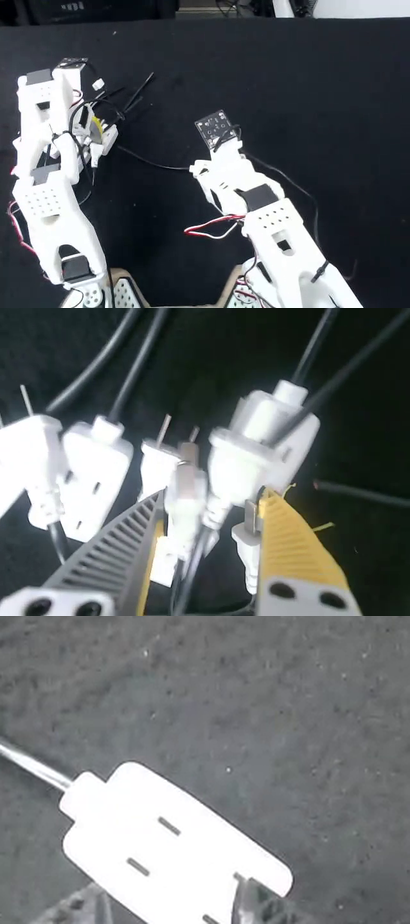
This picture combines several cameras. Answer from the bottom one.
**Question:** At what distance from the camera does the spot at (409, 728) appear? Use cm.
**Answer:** Approximately 18.6cm.

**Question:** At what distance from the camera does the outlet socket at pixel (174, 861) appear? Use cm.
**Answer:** Approximately 15.7cm.

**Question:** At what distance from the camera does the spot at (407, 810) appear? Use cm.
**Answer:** Approximately 18.1cm.

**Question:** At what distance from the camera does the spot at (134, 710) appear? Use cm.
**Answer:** Approximately 18.2cm.

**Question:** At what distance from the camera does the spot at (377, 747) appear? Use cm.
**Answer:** Approximately 18.5cm.

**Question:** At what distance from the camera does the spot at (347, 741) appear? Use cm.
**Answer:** Approximately 18.4cm.

